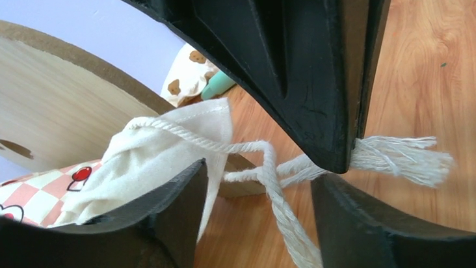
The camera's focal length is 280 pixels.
(1) Can you tell if the paw-print cutout at pixel [1, 144] is to the right of your hand? (Y/N)
Solution: N
(2) Would you say the checkered cloth at pixel [26, 199] is farther from the viewer than the paw-print cutout at pixel [1, 144], or closer to the viewer?
Solution: closer
(3) Does the hand show up to the right of the checkered cloth at pixel [26, 199] in the frame? (Y/N)
Solution: Y
(4) With respect to the picture, does the checkered cloth at pixel [26, 199] head down or up to reach the paw-print cutout at pixel [1, 144]?
Solution: up
